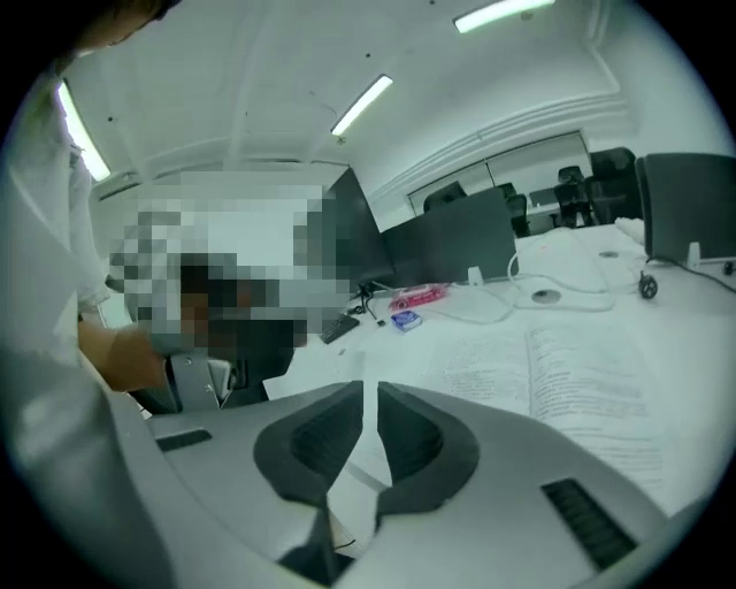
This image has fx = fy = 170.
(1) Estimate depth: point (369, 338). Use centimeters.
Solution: 44cm
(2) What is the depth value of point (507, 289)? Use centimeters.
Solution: 38cm
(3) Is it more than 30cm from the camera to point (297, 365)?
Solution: Yep
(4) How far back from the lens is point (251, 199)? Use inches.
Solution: 92in
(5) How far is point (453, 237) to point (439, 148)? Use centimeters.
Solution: 296cm
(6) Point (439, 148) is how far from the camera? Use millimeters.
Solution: 2224mm
